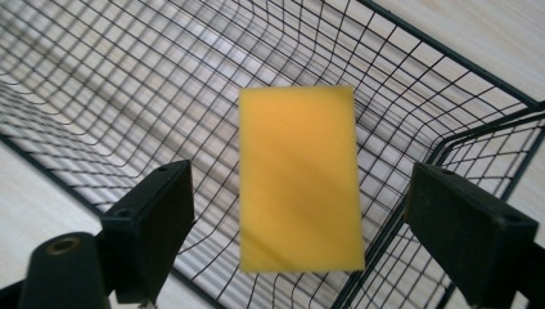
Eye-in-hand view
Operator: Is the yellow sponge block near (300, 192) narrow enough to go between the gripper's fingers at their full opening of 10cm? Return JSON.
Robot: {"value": true}
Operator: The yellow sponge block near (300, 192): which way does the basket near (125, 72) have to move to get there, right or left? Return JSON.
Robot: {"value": "right"}
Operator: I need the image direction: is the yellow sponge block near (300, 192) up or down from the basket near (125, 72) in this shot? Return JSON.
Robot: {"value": "down"}
